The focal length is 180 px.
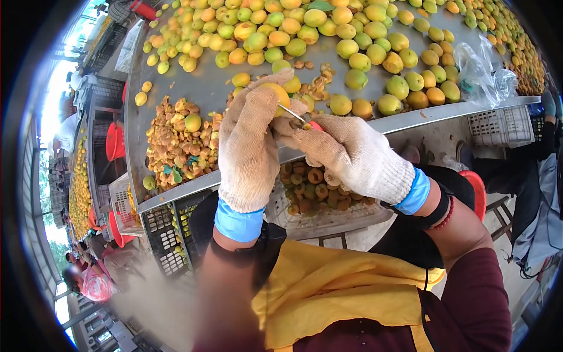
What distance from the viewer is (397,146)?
0.676m

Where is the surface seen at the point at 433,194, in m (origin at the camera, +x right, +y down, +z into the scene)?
(0.162, 0.017, 0.171)

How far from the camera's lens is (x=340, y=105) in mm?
288

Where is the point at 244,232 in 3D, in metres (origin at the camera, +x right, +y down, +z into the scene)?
(-0.066, 0.065, 0.209)

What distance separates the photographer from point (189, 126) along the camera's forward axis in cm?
36.1

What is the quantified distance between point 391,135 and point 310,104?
523 millimetres

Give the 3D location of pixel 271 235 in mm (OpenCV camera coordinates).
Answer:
(-39, 82, 257)

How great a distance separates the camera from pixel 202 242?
28.1cm

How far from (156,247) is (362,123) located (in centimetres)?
108.8

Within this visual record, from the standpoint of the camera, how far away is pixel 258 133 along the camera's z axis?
158 millimetres

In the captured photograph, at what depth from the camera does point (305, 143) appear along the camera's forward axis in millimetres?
168

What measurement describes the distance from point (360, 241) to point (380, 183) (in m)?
0.659

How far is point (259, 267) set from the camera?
0.805 ft

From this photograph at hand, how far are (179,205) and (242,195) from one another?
2.069ft

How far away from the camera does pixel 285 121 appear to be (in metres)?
0.197

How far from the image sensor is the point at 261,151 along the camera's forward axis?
0.169m

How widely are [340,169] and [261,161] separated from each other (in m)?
0.077

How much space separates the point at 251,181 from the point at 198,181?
228mm
